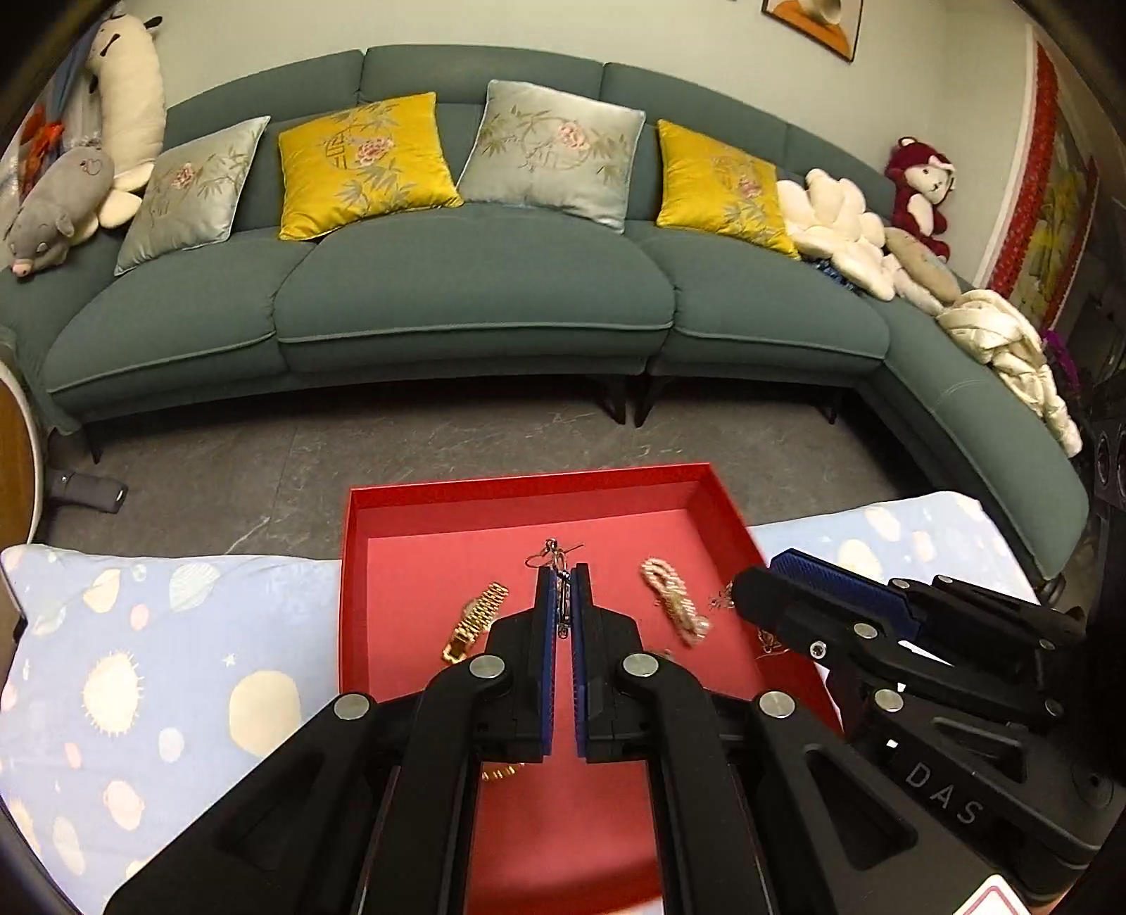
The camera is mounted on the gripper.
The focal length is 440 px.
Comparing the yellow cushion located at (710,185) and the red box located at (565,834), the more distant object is the yellow cushion.
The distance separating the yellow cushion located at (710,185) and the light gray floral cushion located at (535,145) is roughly 460 mm.
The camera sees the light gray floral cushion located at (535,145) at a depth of 807 mm.
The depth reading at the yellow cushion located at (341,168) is 692 mm.
